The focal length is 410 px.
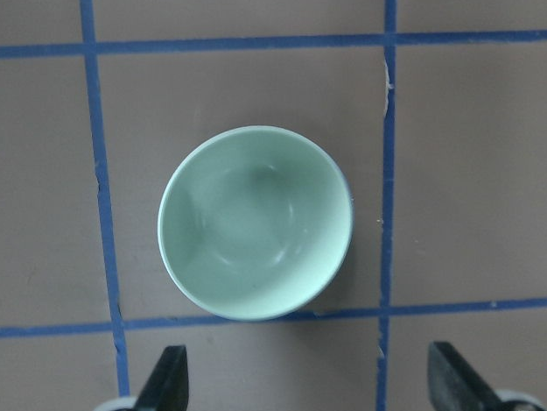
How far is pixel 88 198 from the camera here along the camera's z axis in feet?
1.13

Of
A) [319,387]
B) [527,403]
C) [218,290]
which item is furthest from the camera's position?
[319,387]

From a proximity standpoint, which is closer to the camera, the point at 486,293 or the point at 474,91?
the point at 474,91

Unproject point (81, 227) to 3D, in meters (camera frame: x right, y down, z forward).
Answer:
(-0.164, 0.019, 0.347)

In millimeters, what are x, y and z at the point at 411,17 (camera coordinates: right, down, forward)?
(112, -152, 331)

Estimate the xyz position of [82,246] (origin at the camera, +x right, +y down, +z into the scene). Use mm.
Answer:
(-164, 36, 350)

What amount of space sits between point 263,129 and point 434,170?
0.16m

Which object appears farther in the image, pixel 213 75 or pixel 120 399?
pixel 120 399

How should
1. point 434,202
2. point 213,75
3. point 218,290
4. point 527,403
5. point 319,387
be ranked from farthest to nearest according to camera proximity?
point 319,387 → point 434,202 → point 213,75 → point 218,290 → point 527,403

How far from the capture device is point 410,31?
33.2 cm

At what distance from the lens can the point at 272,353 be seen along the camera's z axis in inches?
14.70

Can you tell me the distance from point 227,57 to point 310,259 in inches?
6.97

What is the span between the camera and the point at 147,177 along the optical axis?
343mm

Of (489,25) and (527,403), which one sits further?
(489,25)

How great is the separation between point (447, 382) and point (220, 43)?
0.29 m

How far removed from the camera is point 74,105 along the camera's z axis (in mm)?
331

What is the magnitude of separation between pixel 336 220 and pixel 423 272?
0.12 meters

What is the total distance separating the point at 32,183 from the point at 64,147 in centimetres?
4.1

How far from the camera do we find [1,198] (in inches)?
13.42

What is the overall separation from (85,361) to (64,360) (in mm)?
19

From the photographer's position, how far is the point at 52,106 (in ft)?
1.08

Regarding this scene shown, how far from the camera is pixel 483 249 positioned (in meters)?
0.36

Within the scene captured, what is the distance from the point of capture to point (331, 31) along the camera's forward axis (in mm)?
330
